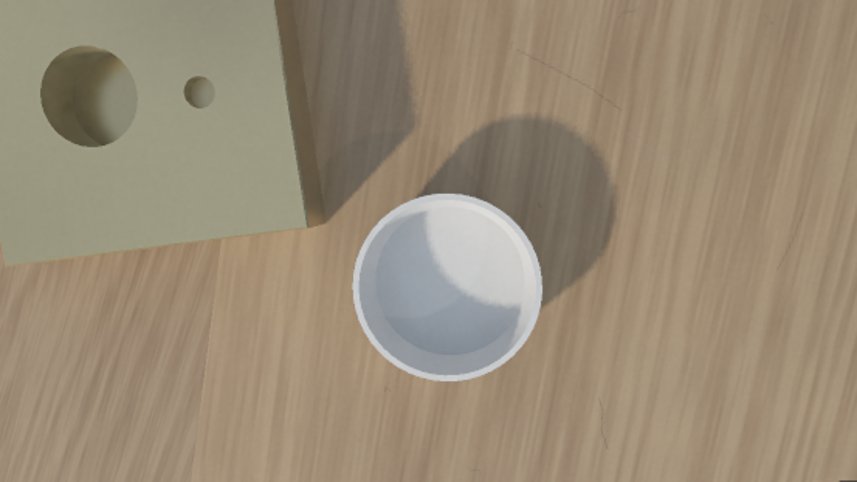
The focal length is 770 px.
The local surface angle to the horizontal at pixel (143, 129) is 0 deg.
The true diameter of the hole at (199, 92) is 0.3 inches.
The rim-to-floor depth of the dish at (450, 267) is 0.6 inches.
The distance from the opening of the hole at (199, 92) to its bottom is 0.2 inches.
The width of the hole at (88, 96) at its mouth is 1.0 inches.
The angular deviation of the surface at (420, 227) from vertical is 90 deg.
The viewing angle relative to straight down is 7 deg.
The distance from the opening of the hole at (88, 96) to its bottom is 0.6 inches.
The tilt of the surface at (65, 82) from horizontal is 90 deg.
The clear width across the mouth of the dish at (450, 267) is 1.9 inches.
